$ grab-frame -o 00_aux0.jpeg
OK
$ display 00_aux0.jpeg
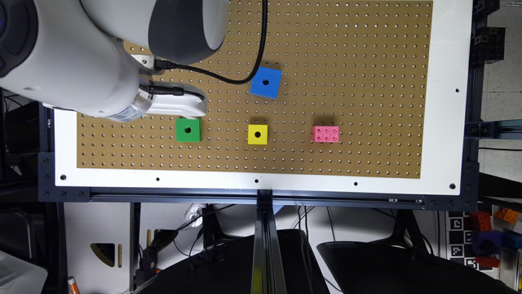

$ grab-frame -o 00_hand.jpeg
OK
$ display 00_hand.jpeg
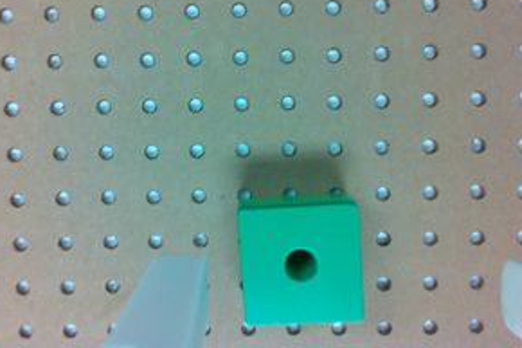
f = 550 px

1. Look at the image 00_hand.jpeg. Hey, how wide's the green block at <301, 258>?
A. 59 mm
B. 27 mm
A
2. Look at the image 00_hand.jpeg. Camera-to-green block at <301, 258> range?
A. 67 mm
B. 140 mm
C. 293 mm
C
